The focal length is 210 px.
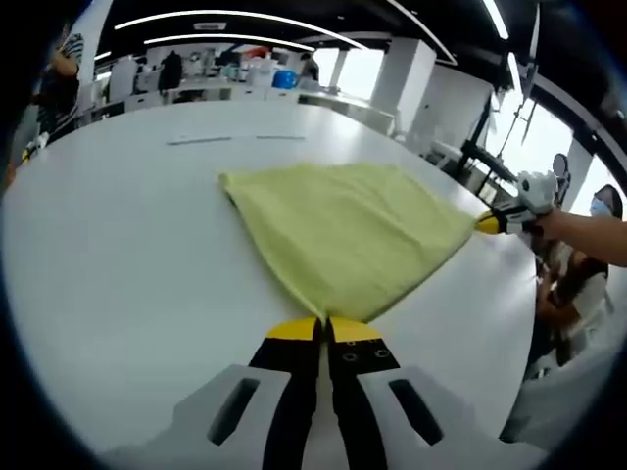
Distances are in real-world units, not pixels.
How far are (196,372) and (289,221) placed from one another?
0.141 metres

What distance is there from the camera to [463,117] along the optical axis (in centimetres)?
296.1

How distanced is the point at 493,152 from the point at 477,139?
10.3 centimetres

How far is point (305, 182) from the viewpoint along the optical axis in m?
0.246

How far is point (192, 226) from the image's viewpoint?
16.2 cm

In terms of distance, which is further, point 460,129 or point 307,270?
point 460,129

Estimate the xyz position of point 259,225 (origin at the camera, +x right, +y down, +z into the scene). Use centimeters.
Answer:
(-5.4, -0.5, 17.4)

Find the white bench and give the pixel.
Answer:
(119, 255)

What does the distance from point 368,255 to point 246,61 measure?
231.90 inches

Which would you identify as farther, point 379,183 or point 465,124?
point 465,124

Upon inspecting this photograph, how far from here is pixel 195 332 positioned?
0.327 ft

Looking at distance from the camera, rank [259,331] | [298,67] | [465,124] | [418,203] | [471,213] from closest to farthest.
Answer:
[259,331]
[418,203]
[471,213]
[465,124]
[298,67]

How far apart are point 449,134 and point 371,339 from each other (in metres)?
2.872

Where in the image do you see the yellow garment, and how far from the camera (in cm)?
(342, 235), 18.8 cm

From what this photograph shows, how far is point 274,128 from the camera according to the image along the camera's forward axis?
0.449 metres

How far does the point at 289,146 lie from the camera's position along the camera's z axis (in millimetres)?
371

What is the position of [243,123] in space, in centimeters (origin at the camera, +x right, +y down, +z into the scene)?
(-19.4, -26.6, 44.1)

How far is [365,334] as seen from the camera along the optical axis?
3.59 inches

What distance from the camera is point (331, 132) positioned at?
54.3 cm
